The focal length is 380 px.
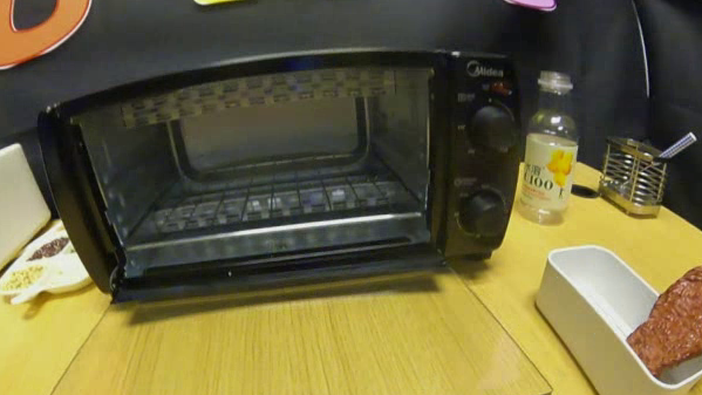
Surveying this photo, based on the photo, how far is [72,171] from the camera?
0.667 ft

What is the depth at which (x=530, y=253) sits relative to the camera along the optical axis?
0.306m

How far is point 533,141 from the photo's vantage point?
335 millimetres

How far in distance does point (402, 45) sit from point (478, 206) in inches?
17.18

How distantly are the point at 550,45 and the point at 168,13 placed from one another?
2.214 feet

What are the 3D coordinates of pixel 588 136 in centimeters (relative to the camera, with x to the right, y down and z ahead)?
(50.6, -17.8, 67.8)

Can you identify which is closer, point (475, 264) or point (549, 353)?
point (549, 353)

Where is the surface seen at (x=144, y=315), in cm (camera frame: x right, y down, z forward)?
(-15.8, 9.7, 24.0)

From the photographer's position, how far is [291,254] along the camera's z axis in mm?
259

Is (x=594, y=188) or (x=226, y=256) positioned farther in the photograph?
(x=594, y=188)

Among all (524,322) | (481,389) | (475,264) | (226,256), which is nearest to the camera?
(481,389)

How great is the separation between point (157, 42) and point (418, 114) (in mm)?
454

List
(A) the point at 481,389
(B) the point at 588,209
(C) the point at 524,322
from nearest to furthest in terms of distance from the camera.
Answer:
(A) the point at 481,389
(C) the point at 524,322
(B) the point at 588,209

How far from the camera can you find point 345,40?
547 millimetres

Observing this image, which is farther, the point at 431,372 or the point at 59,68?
the point at 59,68

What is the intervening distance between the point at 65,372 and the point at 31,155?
0.468 metres

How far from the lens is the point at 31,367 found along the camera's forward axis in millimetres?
173

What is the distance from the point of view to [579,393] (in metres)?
0.158

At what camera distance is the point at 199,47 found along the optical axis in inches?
19.49

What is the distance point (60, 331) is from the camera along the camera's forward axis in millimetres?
217

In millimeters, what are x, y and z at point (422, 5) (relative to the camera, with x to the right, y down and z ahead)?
(129, -382, 556)

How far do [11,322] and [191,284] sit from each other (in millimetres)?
205

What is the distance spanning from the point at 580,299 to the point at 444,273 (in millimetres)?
120
